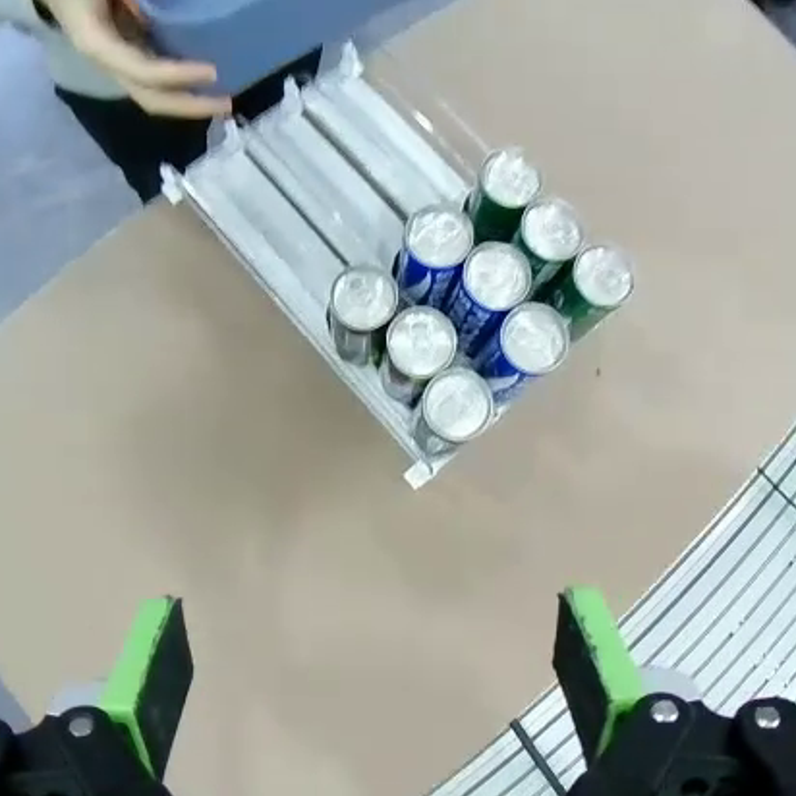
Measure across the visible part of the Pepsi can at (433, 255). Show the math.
True size ≈ 4.6 cm
Edges: (403, 248), (463, 262)
Size in the image = sqrt((463 - 403)^2 + (262 - 248)^2) = 62 px
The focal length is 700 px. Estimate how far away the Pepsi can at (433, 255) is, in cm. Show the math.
Distance from the camera = focal length * true size / size in the image = 700 * 4.6 / 62 = 51.9 cm
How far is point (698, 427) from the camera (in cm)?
63.7
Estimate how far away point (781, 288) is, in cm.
67.2
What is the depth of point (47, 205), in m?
1.578
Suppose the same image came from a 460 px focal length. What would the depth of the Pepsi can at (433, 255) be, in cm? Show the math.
Distance from the camera = focal length * true size / size in the image = 460 * 4.6 / 62 = 34.1 cm
